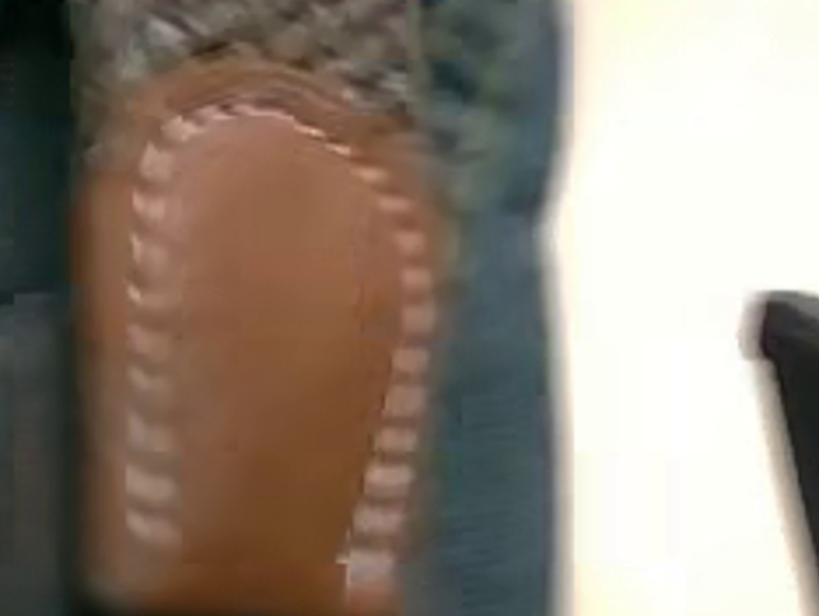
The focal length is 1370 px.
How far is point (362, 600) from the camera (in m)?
0.09
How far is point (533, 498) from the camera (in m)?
0.12
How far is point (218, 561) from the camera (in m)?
0.09
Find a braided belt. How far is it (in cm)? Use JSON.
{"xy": [260, 229], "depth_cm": 9.3}
